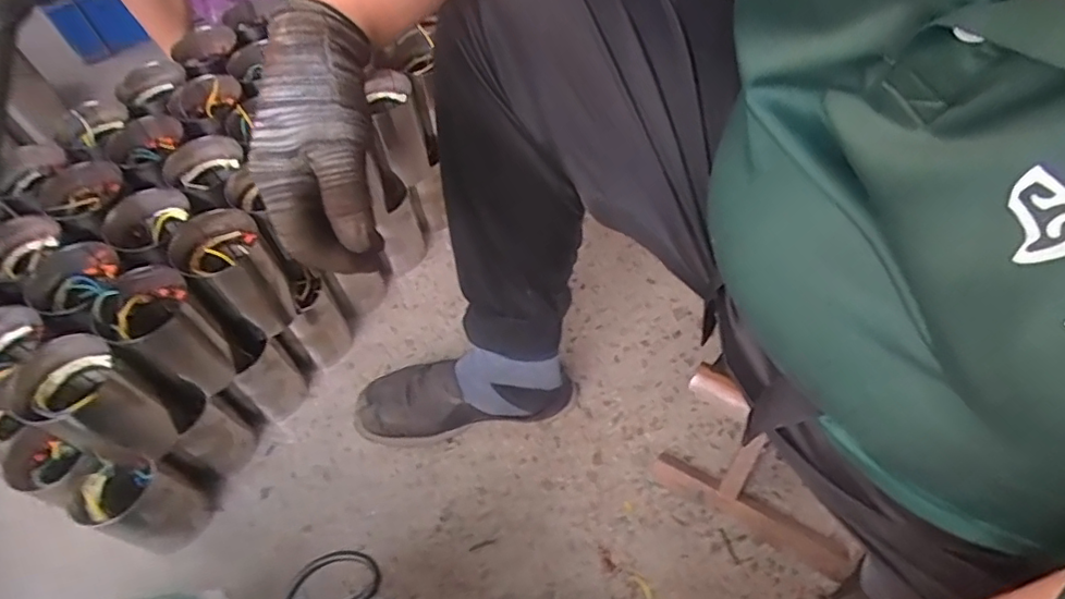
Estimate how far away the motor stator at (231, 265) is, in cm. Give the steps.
Opposite edges: (178, 226), (296, 314)
Physical size ≈ 17.4 cm
Apparent size = √((296 - 178)² + (314 - 226)²) = 147 px
Focal length ≈ 610 px
Depth = focal length · physical size / apparent size = 610 · 17.4 / 147 = 72.2 cm
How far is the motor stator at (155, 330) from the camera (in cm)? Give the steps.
Opposite edges: (95, 300), (235, 378)
Physical size ≈ 17.6 cm
Apparent size = √((235 - 95)² + (378 - 300)²) = 160 px
Depth = focal length · physical size / apparent size = 610 · 17.6 / 160 = 67.1 cm
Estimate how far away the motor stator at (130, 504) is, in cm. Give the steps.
Opposite edges: (77, 480), (206, 527)
Physical size ≈ 15.7 cm
Apparent size = √((206 - 77)² + (527 - 480)²) = 137 px
Depth = focal length · physical size / apparent size = 610 · 15.7 / 137 = 69.9 cm
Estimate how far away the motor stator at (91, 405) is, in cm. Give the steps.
Opposite edges: (12, 374), (179, 447)
Physical size ≈ 19.1 cm
Apparent size = √((179 - 12)² + (447 - 374)²) = 182 px
Depth = focal length · physical size / apparent size = 610 · 19.1 / 182 = 64.0 cm
